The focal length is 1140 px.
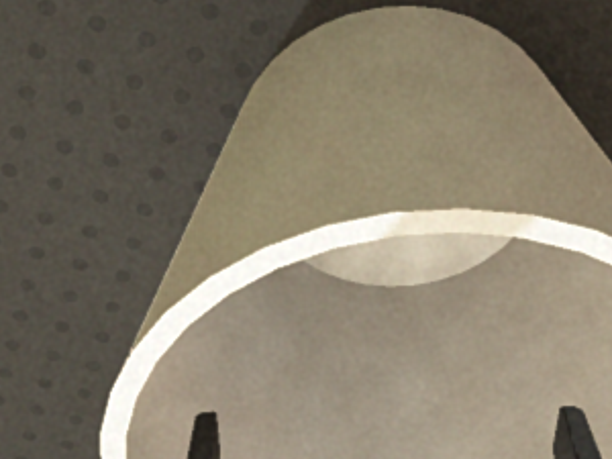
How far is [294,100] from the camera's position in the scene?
0.16 metres

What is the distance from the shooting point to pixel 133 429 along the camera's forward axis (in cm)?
14.4

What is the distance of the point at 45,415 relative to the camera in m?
0.24

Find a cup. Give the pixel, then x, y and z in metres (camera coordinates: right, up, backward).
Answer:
(425, 353), at (0.022, -0.022, -0.205)

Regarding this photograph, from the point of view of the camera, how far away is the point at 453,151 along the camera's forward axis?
0.13m

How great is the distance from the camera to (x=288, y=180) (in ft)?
0.45
